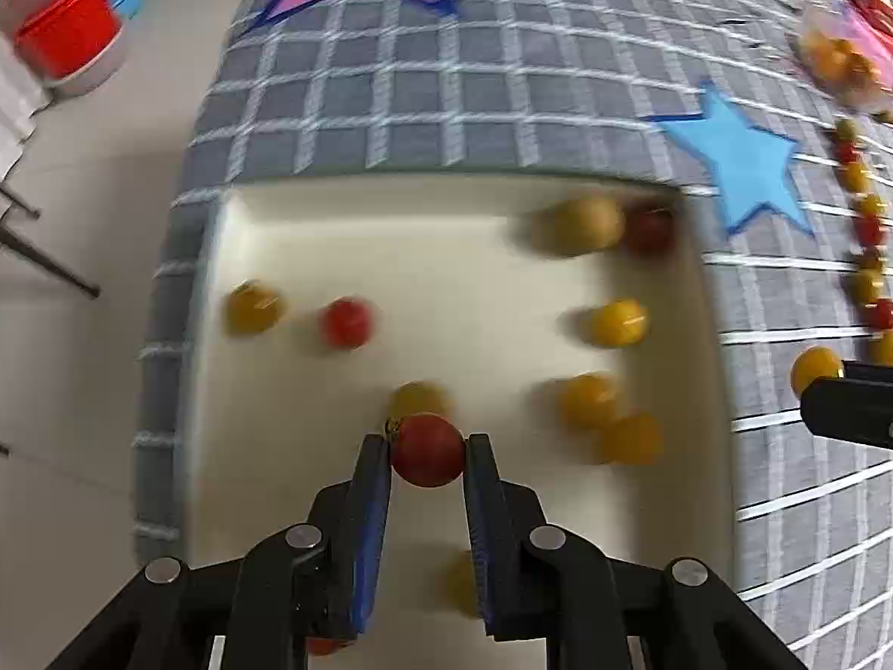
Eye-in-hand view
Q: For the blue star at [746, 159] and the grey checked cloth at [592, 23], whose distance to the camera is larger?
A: grey checked cloth
